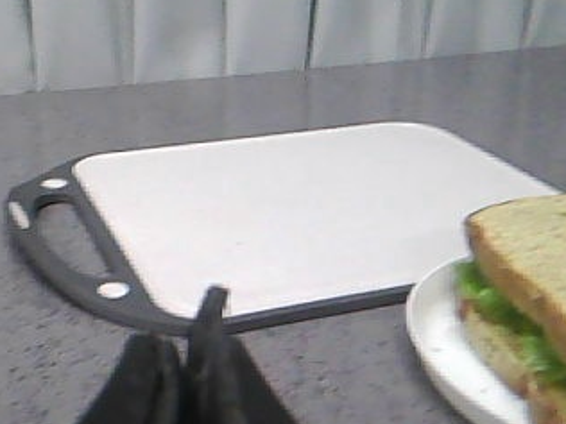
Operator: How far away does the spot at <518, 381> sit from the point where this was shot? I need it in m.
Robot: Around 0.396 m
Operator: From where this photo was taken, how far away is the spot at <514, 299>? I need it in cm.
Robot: Around 39.7 cm
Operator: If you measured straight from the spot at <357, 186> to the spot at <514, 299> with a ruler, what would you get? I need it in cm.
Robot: Around 21.9 cm
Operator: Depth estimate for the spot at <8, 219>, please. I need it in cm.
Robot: Around 49.2 cm
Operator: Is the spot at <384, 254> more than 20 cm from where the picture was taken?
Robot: Yep
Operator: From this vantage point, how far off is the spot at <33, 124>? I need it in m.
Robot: Around 0.702 m
